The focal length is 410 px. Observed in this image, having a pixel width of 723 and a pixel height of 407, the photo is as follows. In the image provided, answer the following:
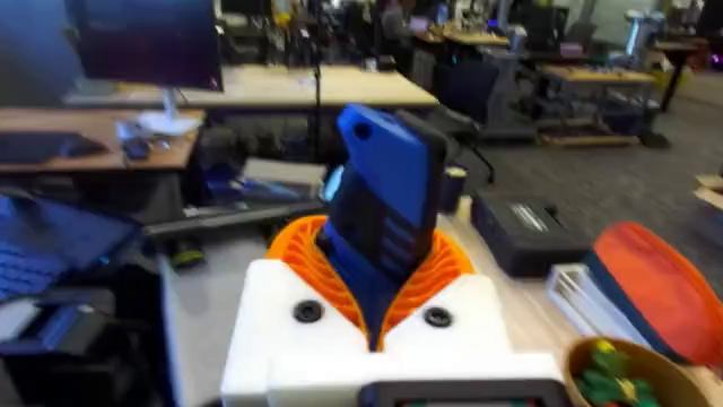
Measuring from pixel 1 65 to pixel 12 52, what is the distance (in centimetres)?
9.0

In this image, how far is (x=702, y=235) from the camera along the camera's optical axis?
2.68 metres

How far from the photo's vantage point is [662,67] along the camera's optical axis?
535.4cm

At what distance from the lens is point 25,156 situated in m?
1.16

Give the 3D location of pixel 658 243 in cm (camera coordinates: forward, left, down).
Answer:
(58.7, -41.5, 6.5)

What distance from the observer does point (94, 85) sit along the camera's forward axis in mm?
1899

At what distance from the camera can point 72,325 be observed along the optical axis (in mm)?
320

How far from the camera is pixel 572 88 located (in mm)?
4123

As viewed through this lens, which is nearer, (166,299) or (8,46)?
(166,299)

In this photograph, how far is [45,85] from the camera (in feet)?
6.95

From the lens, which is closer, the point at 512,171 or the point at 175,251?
the point at 175,251

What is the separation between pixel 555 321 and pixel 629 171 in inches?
142.02

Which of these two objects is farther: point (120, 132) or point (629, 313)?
point (120, 132)

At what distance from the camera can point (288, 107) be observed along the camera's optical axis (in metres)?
2.00

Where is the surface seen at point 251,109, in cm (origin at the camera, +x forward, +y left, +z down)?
(194.9, 54.2, -41.8)

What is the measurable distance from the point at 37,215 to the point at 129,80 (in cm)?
89.5

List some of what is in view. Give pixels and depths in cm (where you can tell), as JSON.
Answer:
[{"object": "screwdriver", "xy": [384, 215]}, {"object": "yellow-orange bucket", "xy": [638, 361], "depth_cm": 47.5}]

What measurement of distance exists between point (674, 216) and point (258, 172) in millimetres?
3021
